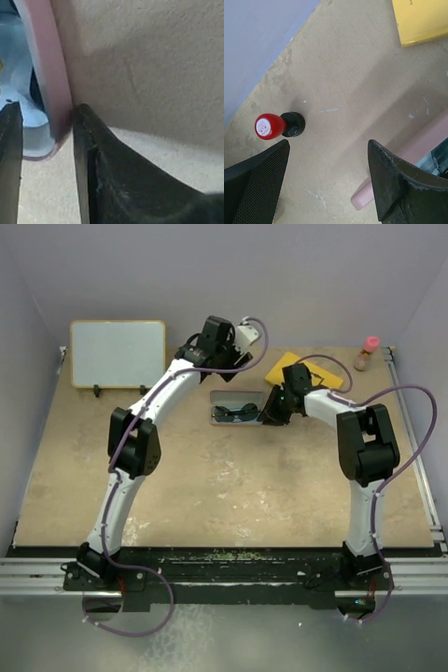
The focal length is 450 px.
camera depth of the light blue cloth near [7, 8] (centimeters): 13
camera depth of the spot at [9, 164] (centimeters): 11
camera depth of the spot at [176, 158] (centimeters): 15
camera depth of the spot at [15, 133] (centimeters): 12
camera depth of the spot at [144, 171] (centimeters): 9
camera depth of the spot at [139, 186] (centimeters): 8
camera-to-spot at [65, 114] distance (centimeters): 15
